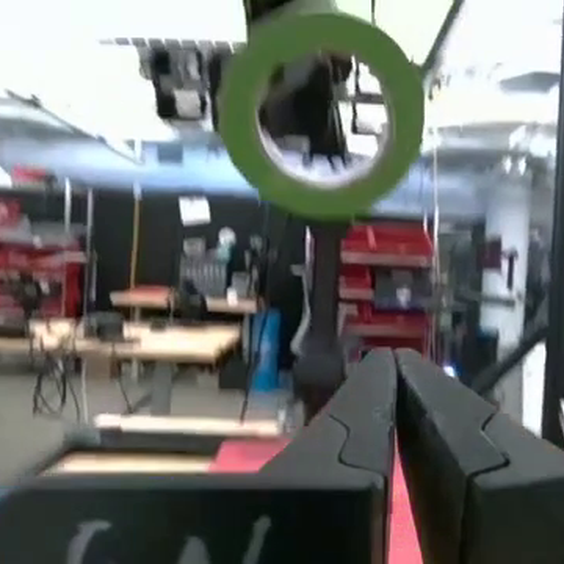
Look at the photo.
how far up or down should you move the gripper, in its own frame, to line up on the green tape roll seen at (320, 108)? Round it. Up by 5 centimetres.
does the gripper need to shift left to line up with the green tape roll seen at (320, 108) Yes.
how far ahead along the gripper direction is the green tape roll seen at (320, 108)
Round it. 29 centimetres.
